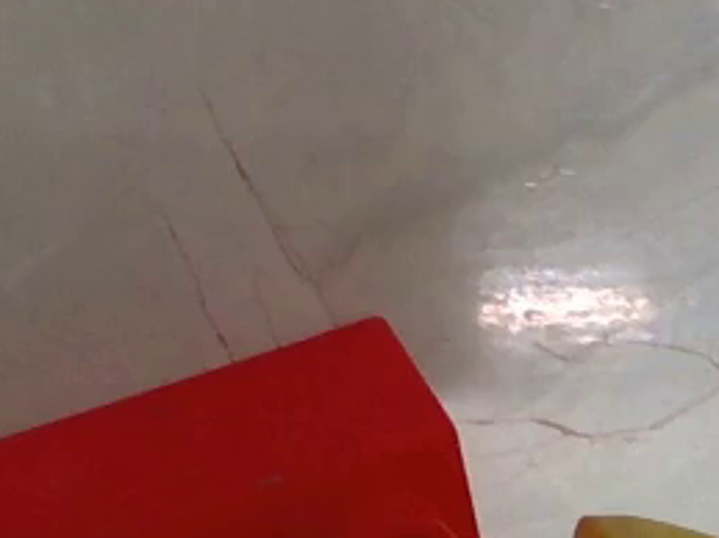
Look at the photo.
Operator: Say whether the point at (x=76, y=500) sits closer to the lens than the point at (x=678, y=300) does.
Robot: yes
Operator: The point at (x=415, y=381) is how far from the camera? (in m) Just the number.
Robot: 0.097
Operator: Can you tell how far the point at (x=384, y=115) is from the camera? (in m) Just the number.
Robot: 0.098
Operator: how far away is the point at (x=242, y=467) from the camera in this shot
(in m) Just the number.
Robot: 0.091
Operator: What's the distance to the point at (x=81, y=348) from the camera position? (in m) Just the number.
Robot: 0.099
